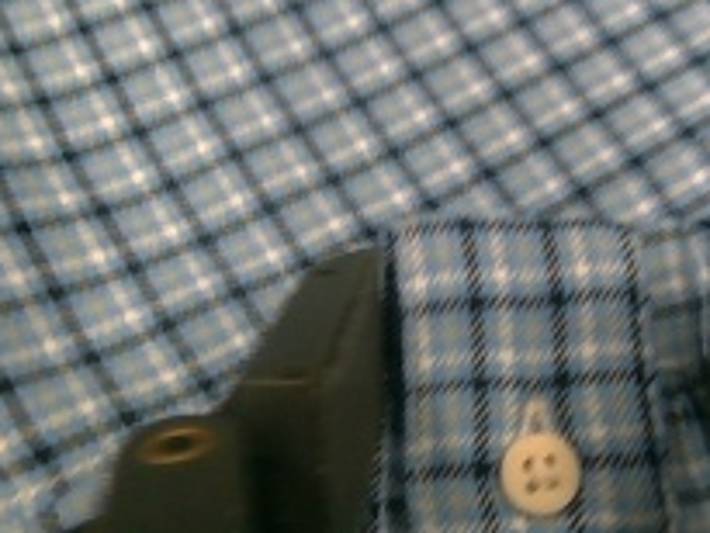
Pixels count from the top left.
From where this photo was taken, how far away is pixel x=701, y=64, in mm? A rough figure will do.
130 millimetres.

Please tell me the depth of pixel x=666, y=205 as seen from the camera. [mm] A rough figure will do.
122 millimetres.

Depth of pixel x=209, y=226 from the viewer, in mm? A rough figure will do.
131 millimetres.

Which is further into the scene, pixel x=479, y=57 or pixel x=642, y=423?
Pixel x=479, y=57.

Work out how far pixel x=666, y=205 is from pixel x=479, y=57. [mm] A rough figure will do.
43 millimetres.

